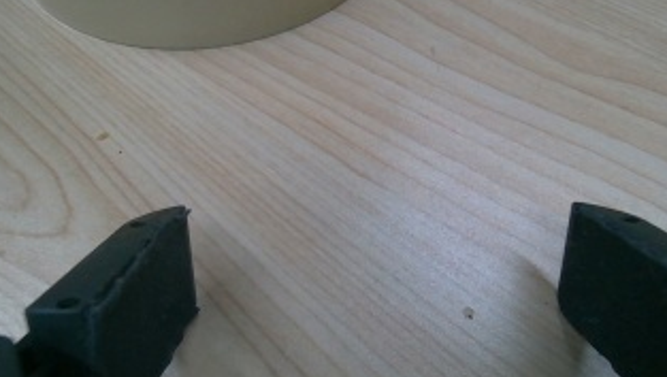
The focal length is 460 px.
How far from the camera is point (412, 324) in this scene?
0.323ft

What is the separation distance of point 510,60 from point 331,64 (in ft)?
0.17

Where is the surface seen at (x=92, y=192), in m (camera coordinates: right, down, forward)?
(-0.060, 0.001, 0.115)

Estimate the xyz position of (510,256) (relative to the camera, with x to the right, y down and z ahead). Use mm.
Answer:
(41, 16, 106)

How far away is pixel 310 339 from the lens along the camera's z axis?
0.10 meters

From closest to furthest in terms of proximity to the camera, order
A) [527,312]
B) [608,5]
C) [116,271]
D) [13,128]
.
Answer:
[116,271] → [527,312] → [13,128] → [608,5]

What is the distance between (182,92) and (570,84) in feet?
0.36

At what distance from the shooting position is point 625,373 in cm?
7.1

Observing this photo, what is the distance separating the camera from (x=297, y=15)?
13.9 cm

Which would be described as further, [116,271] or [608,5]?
[608,5]

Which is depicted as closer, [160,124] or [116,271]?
[116,271]

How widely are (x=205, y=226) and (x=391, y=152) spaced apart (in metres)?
0.05

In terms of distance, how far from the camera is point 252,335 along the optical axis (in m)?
0.10

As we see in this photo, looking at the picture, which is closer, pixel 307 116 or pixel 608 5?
pixel 307 116

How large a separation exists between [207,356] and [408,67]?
0.09 meters

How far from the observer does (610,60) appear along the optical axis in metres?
0.14

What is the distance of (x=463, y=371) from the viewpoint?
93 mm

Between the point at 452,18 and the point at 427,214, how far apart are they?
70mm

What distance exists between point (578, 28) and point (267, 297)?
12.3 cm

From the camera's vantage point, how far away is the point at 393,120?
12.6 centimetres

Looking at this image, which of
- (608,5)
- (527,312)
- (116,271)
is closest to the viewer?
(116,271)

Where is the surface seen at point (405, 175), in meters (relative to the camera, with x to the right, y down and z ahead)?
(0.018, -0.003, 0.117)

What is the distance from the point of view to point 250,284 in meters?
0.10
